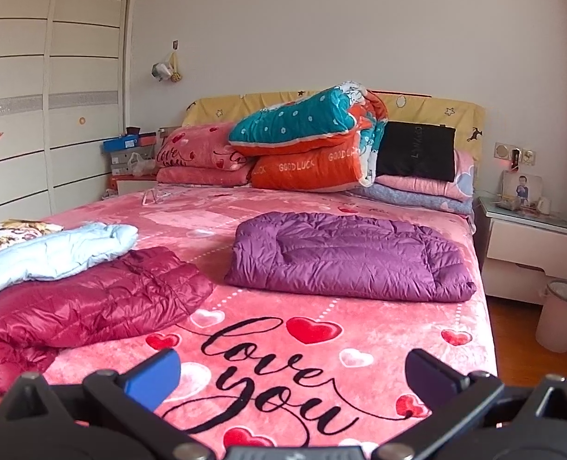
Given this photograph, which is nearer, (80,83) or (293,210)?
(293,210)

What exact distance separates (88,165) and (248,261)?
2.296m

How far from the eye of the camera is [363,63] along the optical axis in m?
1.752

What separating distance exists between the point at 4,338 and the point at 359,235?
25.48 inches

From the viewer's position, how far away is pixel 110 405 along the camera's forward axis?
0.071 m

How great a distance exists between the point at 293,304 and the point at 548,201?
1611 mm

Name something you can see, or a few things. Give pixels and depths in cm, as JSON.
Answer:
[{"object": "pale blue padded jacket", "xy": [32, 263], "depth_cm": 38.0}, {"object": "pink heart-printed bed blanket", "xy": [278, 317], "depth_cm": 53.1}]

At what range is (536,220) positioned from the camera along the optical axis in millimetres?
1280

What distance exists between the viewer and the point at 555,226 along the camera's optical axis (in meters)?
1.220

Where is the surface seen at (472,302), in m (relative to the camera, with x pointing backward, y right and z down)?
(-0.593, 0.367, 0.132)

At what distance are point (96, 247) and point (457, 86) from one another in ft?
5.929

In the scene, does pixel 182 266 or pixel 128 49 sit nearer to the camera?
pixel 182 266

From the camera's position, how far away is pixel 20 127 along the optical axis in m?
1.742

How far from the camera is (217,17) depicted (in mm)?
2025

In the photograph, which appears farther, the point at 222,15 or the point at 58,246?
the point at 222,15

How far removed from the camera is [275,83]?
78.49 inches

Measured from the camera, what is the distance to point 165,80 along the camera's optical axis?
2327 millimetres

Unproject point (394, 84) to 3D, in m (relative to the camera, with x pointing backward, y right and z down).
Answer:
(-1.710, 0.592, -0.812)
